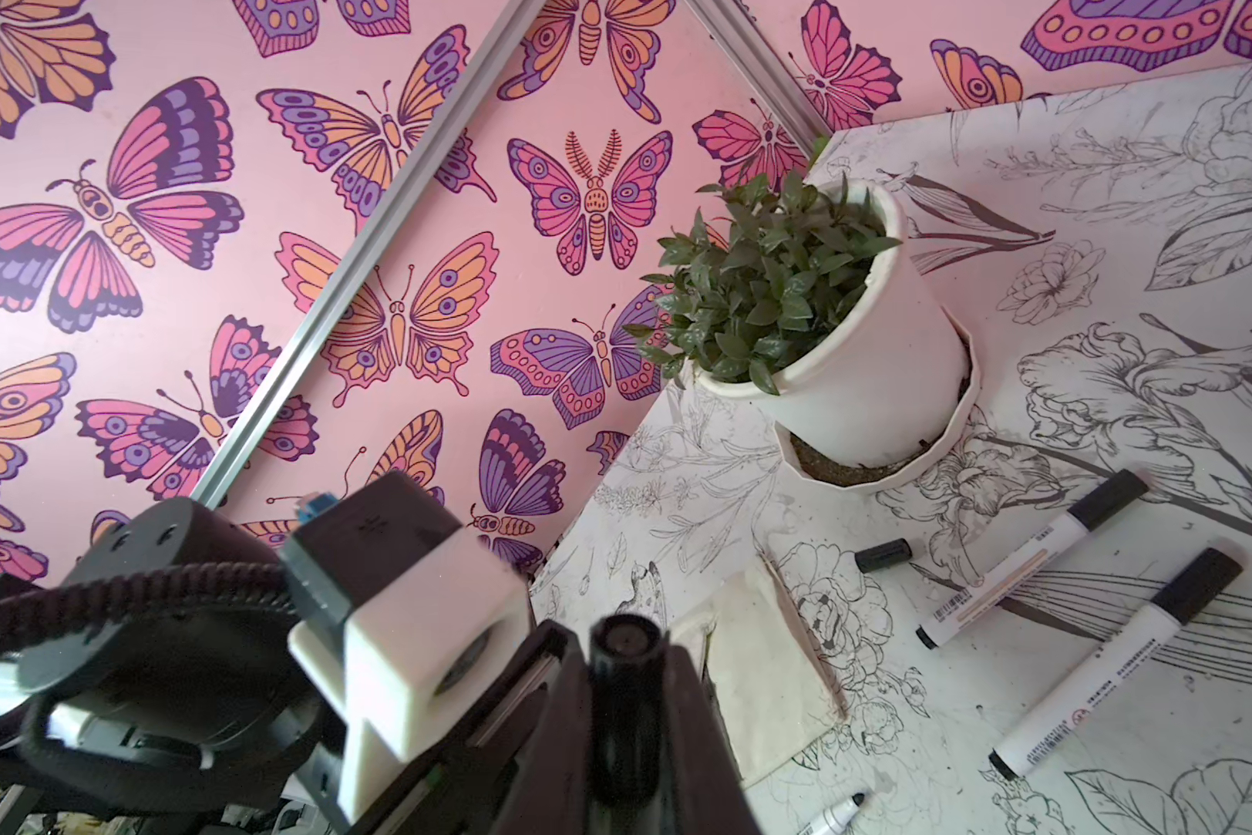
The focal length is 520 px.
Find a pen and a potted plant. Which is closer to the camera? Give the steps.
Pen: at (1157, 621), depth ≈ 23.7 cm
Potted plant: at (787, 293), depth ≈ 31.1 cm
Comparison: 23.7 < 31.1
Closer: pen
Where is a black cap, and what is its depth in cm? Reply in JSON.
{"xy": [1214, 570], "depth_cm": 23.2}
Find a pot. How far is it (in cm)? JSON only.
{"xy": [870, 392], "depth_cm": 33.2}
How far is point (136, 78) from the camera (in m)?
0.511
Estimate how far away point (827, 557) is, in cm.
39.2
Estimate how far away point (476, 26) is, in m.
0.581
